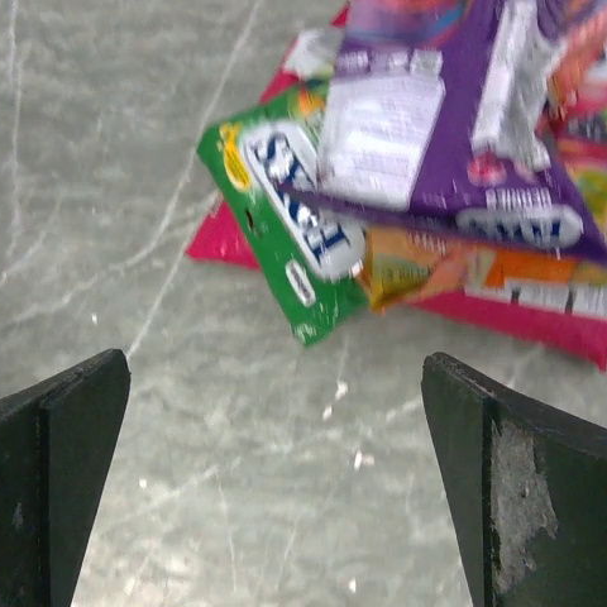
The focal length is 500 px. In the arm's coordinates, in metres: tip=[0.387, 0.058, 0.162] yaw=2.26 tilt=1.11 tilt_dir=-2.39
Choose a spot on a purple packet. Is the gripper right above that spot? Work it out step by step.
Purple packet: pixel (398, 161)
Going straight down, the gripper lands at: (319, 384)
Offset right in the image ≈ 0.040 m
Offset up in the image ≈ 0.082 m
Image right, in the arm's axes = (cos(yaw), sin(yaw)) = (cos(2.26), sin(2.26)) = (-0.636, 0.772)
Image up, in the arm's axes = (-sin(yaw), cos(yaw)) = (-0.772, -0.636)
Move = offset right * image right + offset up * image up = 0.040 * (-0.636, 0.772) + 0.082 * (-0.772, -0.636) = (-0.089, -0.021) m
New position = tip + move = (0.387, 0.058) + (-0.089, -0.021) = (0.298, 0.037) m
Distance to move = sqrt((-0.089)^2 + (-0.021)^2) = 0.091 m
Lined up (within 0.02 m)? 0.091 >= 0.02, so no
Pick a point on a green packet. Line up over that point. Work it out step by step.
Green packet: pixel (307, 253)
Going straight down, the gripper lands at: (319, 384)
Offset right in the image ≈ -0.001 m
Offset up in the image ≈ 0.063 m
Image right, in the arm's axes = (cos(yaw), sin(yaw)) = (cos(2.26), sin(2.26)) = (-0.636, 0.772)
Image up, in the arm's axes = (-sin(yaw), cos(yaw)) = (-0.772, -0.636)
Move = offset right * image right + offset up * image up = -0.001 * (-0.636, 0.772) + 0.063 * (-0.772, -0.636) = (-0.048, -0.041) m
New position = tip + move = (0.387, 0.058) + (-0.048, -0.041) = (0.339, 0.017) m
Distance to move = sqrt((-0.048)^2 + (-0.041)^2) = 0.063 m
Lined up before the move (within 0.02 m)? 0.063 >= 0.02, so no
